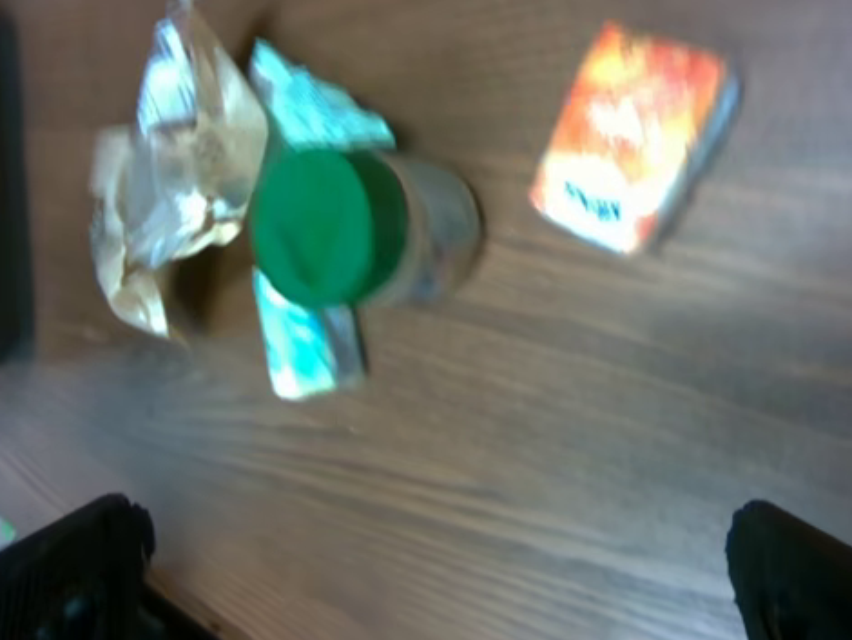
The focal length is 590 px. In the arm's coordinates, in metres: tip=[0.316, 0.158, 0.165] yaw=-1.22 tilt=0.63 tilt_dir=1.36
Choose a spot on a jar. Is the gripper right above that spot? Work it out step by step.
Jar: at (365, 216)
Going straight down, the gripper lands at: (672, 359)
Error right in the picture ≈ -0.095 m
Error up in the picture ≈ 0.056 m
Picture right, in the arm's axes = (cos(yaw), sin(yaw)) = (cos(-1.22), sin(-1.22)) = (0.344, -0.939)
Picture up, in the arm's axes = (-sin(yaw), cos(yaw)) = (0.939, 0.344)
Move = error right × picture right + error up × picture up = -0.095 × (0.344, -0.939) + 0.056 × (0.939, 0.344) = (0.020, 0.108) m
Goal = tip + move = (0.316, 0.158) + (0.020, 0.108) = (0.336, 0.266) m
Distance to move = √(0.020² + 0.108²) = 0.110 m
Lined up (within 0.02 m)? 0.110 ≥ 0.02, so no
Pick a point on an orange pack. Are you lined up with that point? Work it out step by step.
Orange pack: at (655, 89)
Going straight down, the gripper lands at: (672, 359)
Error right in the picture ≈ -0.005 m
Error up in the picture ≈ 0.102 m
Picture right, in the arm's axes = (cos(yaw), sin(yaw)) = (cos(-1.22), sin(-1.22)) = (0.344, -0.939)
Picture up, in the arm's axes = (-sin(yaw), cos(yaw)) = (0.939, 0.344)
Move = error right × picture right + error up × picture up = -0.005 × (0.344, -0.939) + 0.102 × (0.939, 0.344) = (0.094, 0.040) m
Goal = tip + move = (0.316, 0.158) + (0.094, 0.040) = (0.410, 0.198) m
Distance to move = √(0.094² + 0.040²) = 0.102 m
Lined up (within 0.02 m)? 0.102 ≥ 0.02, so no
